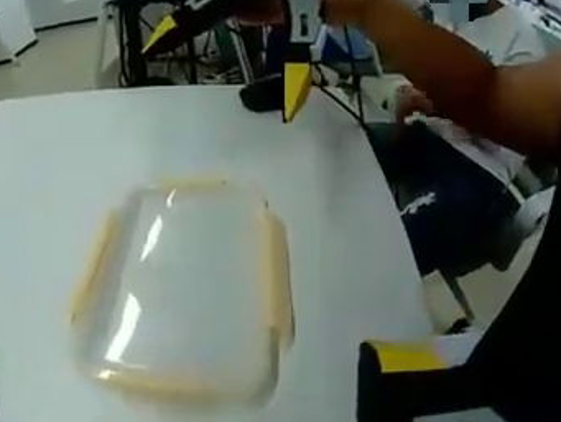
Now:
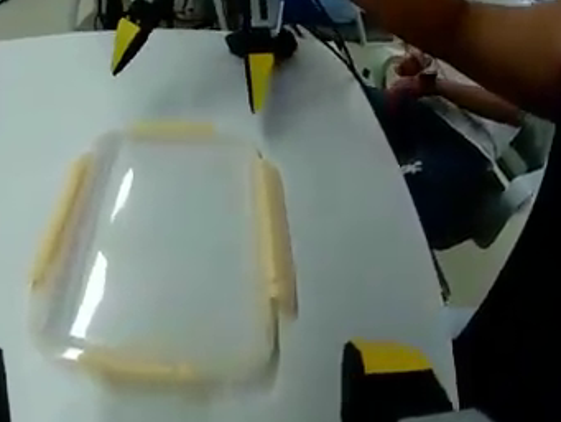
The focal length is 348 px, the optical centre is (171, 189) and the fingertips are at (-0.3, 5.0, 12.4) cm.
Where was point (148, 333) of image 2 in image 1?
[170, 357]
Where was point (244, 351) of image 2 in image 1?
[246, 372]
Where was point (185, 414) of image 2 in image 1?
out of view
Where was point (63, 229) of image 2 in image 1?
[96, 272]
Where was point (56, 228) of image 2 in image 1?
[91, 270]
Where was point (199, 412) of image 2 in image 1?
out of view
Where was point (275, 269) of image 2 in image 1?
[274, 302]
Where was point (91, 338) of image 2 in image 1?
[123, 361]
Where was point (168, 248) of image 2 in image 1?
[188, 286]
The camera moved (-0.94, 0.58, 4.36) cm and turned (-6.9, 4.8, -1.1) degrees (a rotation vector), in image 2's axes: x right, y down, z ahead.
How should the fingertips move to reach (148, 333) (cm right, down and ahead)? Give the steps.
Match in image 1: (170, 357)
Lens distortion: too large to triangulate
Estimated depth ≈ 18.6 cm
Right of the camera ≈ -1.3 cm
Down from the camera ≈ 8.2 cm
Offset = (right, down, depth) - fingertips = (-1.3, 8.2, 18.6) - (-0.3, 5.0, 12.4) = (-1.0, 3.2, 6.2) cm
Is that point where the fingertips would close? no
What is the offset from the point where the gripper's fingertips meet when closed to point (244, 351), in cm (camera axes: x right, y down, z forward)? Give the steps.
Match in image 1: (246, 372)
Lens distortion: too large to triangulate
Estimated depth ≈ 17.6 cm
Right of the camera ≈ 4.1 cm
Down from the camera ≈ 9.1 cm
Offset = (right, down, depth) - fingertips = (4.1, 9.1, 17.6) - (-0.3, 5.0, 12.4) = (4.4, 4.1, 5.2) cm
Is that point where the fingertips would close? no
